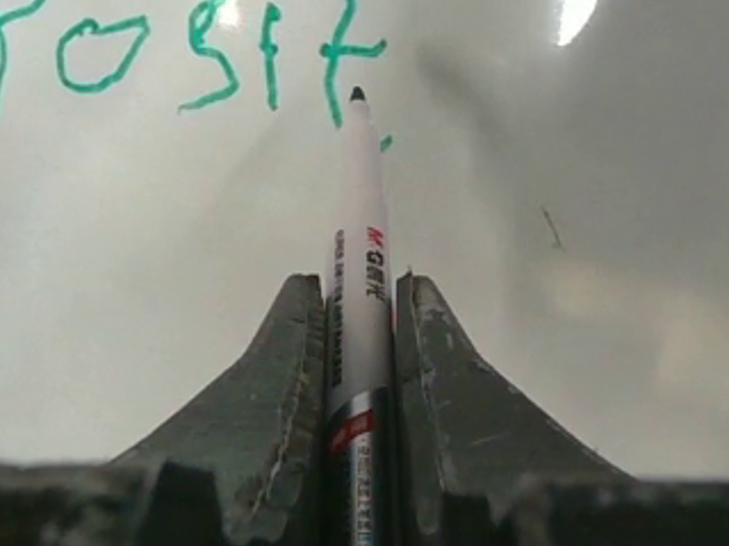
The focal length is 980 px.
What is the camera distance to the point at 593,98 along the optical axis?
206 millimetres

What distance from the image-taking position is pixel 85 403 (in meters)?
0.28

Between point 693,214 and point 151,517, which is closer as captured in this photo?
point 151,517

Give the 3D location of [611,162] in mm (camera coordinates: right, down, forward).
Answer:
(53, -24, 210)

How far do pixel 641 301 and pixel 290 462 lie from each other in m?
0.15

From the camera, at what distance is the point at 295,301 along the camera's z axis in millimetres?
129

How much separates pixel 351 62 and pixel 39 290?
0.11 meters

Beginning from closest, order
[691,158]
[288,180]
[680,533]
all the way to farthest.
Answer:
[680,533] → [691,158] → [288,180]

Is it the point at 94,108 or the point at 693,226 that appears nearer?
the point at 693,226

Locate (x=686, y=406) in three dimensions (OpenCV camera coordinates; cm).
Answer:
(7.3, 3.0, 22.5)

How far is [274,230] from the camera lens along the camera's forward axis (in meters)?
0.24

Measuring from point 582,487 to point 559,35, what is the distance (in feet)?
0.59

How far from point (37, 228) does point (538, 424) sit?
0.20 metres

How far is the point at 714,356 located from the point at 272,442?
0.16 meters

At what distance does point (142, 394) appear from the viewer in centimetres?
27.3

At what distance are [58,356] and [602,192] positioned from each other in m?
0.16

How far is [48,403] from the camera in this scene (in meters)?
0.29

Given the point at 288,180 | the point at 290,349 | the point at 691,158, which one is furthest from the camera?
the point at 288,180

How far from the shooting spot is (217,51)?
8.99 inches

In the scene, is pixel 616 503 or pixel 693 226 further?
pixel 693 226

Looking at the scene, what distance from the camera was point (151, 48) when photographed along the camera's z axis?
23.3cm

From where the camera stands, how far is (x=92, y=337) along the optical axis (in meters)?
0.27

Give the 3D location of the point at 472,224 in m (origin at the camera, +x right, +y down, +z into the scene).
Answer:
(0.025, -0.012, 0.225)
